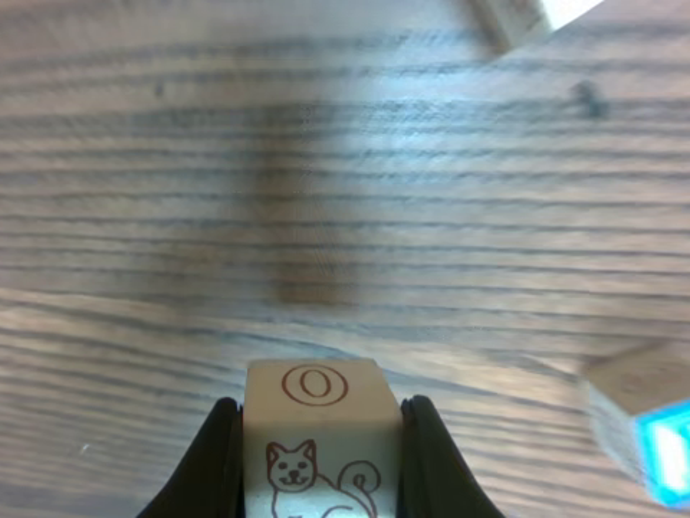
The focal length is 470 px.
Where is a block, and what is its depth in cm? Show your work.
Pixel: (321, 409)
Opposite edges: (243, 438), (400, 438)
Size in pixels = 400 - 243 = 157 px
Actual size ≈ 2.8 cm
Distance from the camera = focal length * actual size / size in pixels = 470 * 2.8 / 157 = 8.4 cm
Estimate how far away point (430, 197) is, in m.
0.142
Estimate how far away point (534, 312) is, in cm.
15.1
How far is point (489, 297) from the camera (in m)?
0.149
